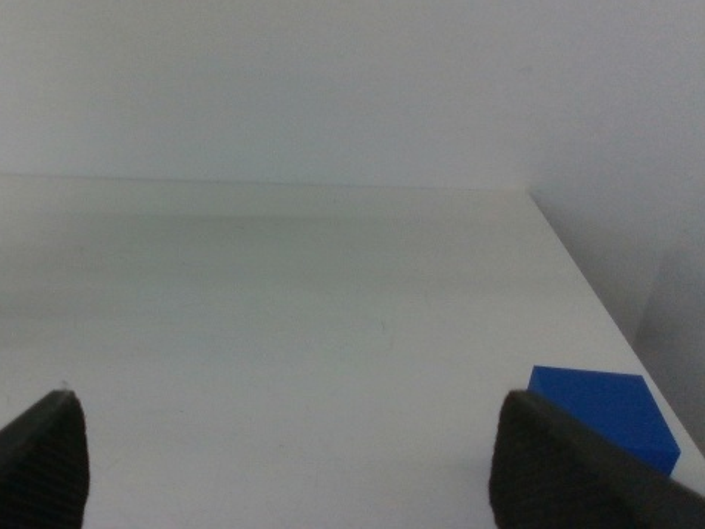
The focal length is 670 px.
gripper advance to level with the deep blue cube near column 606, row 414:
5.6in
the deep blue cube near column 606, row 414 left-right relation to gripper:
right
